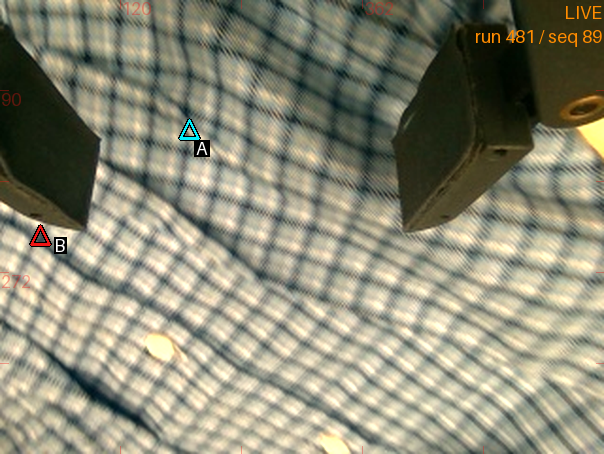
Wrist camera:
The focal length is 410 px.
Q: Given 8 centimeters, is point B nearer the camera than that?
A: no
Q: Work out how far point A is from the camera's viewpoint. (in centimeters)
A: 11.5 centimeters
